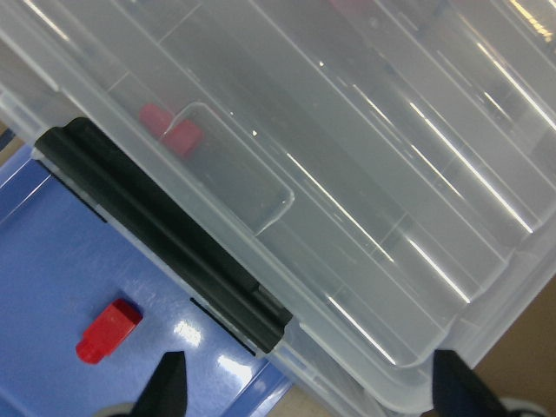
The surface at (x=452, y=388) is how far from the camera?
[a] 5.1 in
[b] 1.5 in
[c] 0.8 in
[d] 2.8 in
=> [a]
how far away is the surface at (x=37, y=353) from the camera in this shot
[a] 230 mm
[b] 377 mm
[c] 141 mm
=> [b]
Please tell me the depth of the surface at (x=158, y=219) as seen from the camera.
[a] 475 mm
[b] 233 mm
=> [b]
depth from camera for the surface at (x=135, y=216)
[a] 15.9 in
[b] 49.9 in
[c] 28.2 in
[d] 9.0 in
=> [d]
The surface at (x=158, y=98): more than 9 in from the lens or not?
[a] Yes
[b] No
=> [a]
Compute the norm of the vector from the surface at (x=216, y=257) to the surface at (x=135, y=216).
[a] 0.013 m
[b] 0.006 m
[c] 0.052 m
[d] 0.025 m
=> [c]
